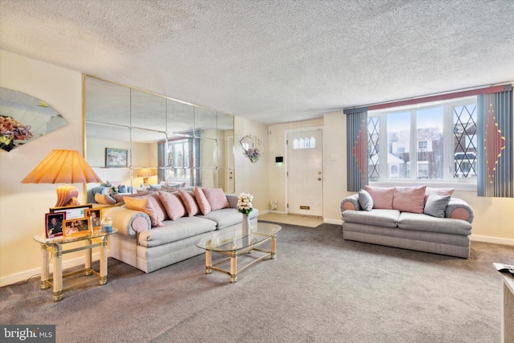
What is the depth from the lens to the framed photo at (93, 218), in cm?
256.2
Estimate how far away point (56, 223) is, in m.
2.316
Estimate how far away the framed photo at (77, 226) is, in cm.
243.8
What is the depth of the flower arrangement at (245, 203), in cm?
298.8
